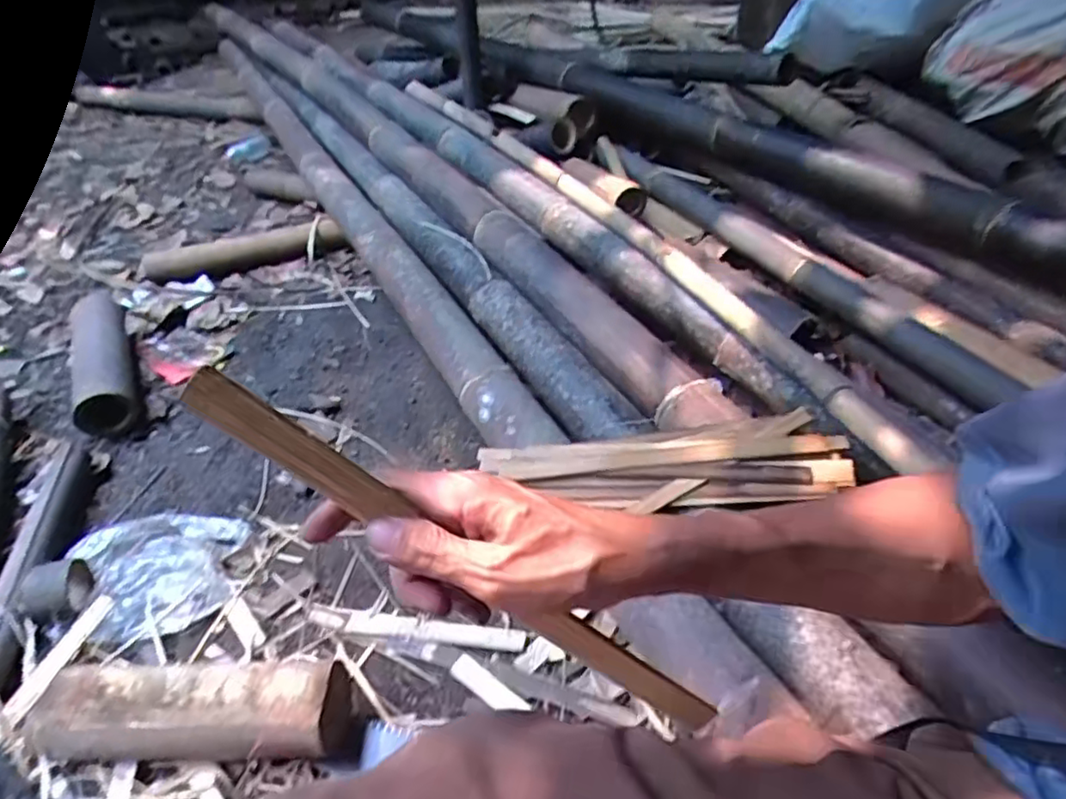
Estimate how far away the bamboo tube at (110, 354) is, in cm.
106.9
